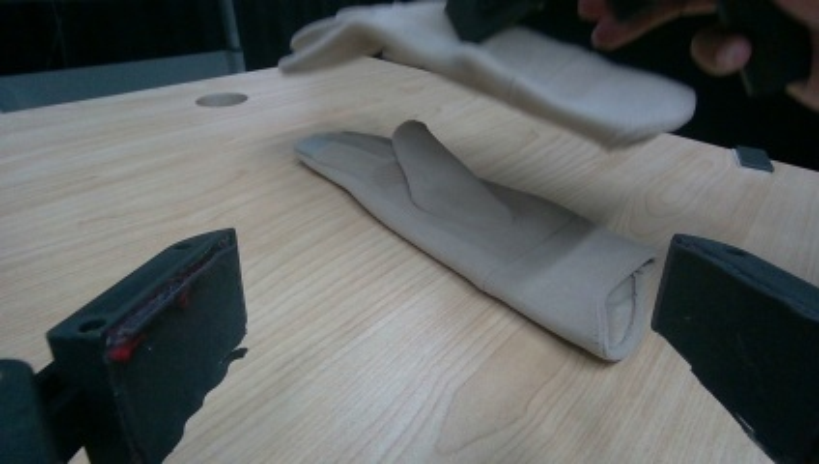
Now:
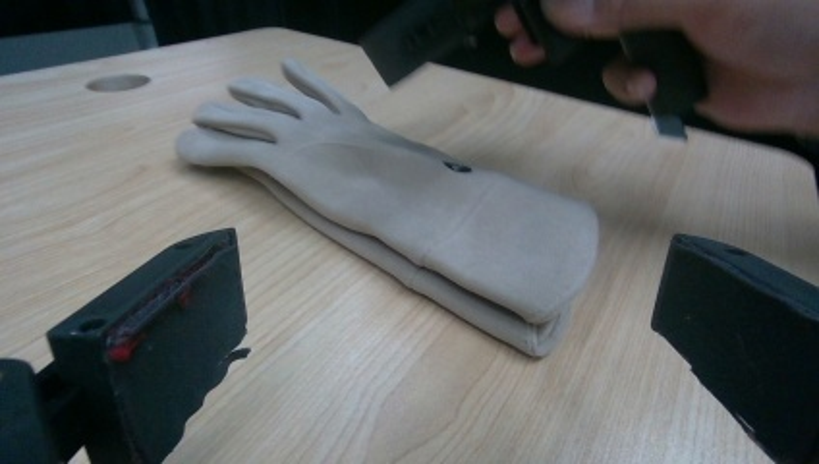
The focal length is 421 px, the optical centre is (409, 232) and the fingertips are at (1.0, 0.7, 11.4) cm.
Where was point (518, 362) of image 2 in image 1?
[588, 368]
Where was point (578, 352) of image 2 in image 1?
[648, 367]
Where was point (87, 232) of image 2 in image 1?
[198, 223]
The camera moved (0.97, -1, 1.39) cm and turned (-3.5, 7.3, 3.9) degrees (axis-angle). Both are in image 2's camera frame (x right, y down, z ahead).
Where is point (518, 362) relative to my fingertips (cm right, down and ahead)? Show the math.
Same point in image 1: (588, 368)
Lens distortion: small
Corrected for the turn = (588, 368) rotated by (3.5, -7.3, -3.9) degrees = (533, 325)
Parallax in y = 325 - 362 = -37 px
Pixels from centre = 325 - 232 = 93 px
Depth = (focal length * move down - pixels from centre * move ahead) / parallax = (421 * (-1) - 93 * 1.39) / (-37) = (-421 - 129.27) / (-37) = -550.27 / (-37) = 14.9 cm
Right of the camera = (x - centre x) * depth / focal length = (518 - 409) * 14.9 / 421 = 3.9 cm
Down from the camera = (y - centre y) * depth / focal length = (362 - 232) * 14.9 / 421 = 4.6 cm
Offset = (right, down, depth) - fingertips = (3.9, 4.6, 14.9) - (1.0, 0.7, 11.4) = (2.9, 3.9, 3.5) cm
If I closed now, would that point be between the fingertips? no
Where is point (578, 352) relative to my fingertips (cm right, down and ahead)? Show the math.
Same point in image 1: (648, 367)
Lens distortion: small
Corrected for the turn = (648, 367) rotated by (3.5, -7.3, -3.9) degrees = (585, 318)
Parallax in y = 318 - 352 = -34 px
Pixels from centre = 318 - 232 = 86 px
Depth = (focal length * move down - pixels from centre * move ahead) / parallax = (421 * (-1) - 86 * 1.39) / (-34) = (-421 - 119.54) / (-34) = -540.54 / (-34) = 15.9 cm
Right of the camera = (x - centre x) * depth / focal length = (578 - 409) * 15.9 / 421 = 6.4 cm
Down from the camera = (y - centre y) * depth / focal length = (352 - 232) * 15.9 / 421 = 4.5 cm
Offset = (right, down, depth) - fingertips = (6.4, 4.5, 15.9) - (1.0, 0.7, 11.4) = (5.4, 3.8, 4.5) cm
If I closed now, would that point be between the fingertips? no
